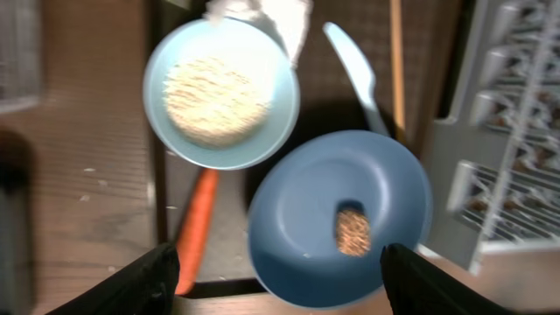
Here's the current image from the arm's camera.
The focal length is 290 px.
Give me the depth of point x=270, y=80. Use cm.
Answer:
~25.3 centimeters
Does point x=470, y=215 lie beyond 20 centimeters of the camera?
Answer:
yep
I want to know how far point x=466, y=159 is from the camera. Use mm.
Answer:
~285 millimeters
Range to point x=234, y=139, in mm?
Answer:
~267 millimeters
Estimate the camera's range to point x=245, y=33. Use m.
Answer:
~0.222 meters
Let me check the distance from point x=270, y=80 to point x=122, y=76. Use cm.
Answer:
~13.0 centimeters
